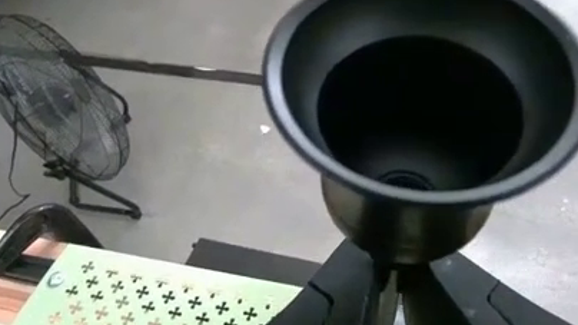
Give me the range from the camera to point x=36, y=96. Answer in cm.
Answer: Maybe 142.7 cm.
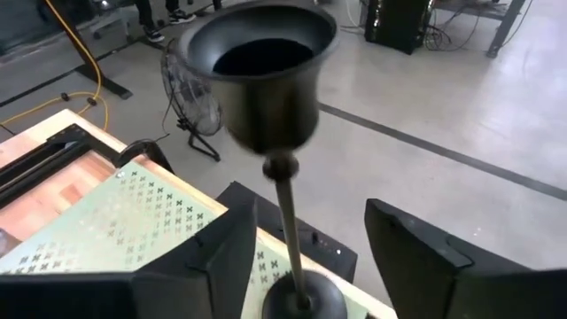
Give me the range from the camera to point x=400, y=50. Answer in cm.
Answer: Maybe 243.0 cm.
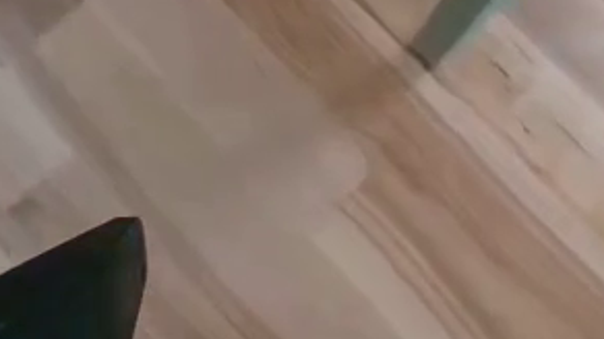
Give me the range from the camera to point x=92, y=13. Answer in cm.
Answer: Maybe 28.8 cm.
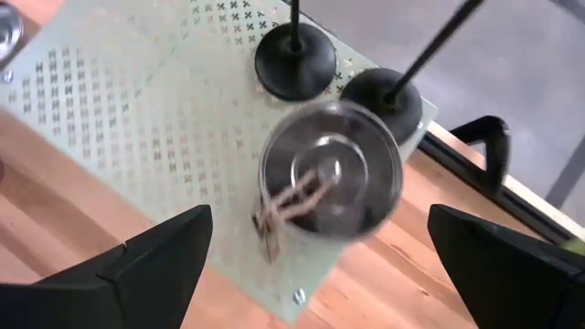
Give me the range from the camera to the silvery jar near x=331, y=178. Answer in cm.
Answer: Maybe 15.4 cm.
